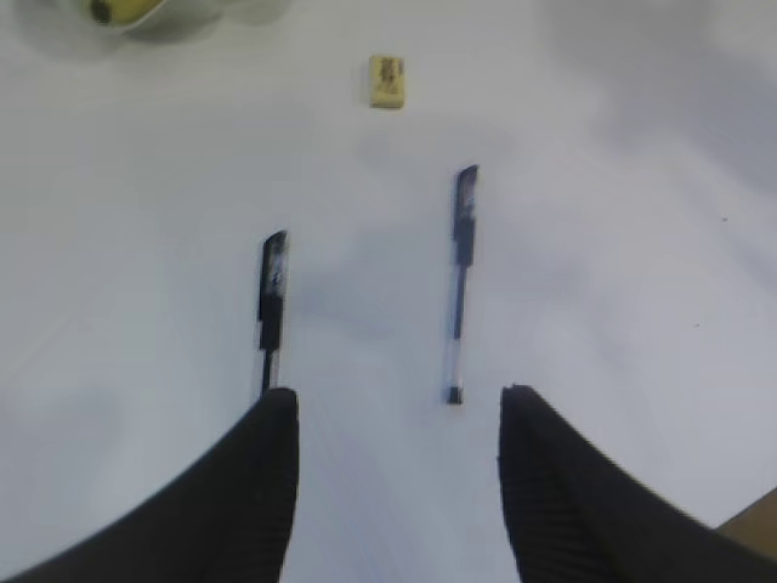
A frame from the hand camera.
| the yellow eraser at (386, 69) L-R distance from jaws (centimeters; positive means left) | 0.6 |
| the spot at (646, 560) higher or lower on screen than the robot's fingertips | lower |
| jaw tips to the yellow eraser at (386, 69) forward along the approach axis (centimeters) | 31.2 |
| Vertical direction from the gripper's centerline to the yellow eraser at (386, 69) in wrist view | up |
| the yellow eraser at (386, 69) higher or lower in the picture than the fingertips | higher |
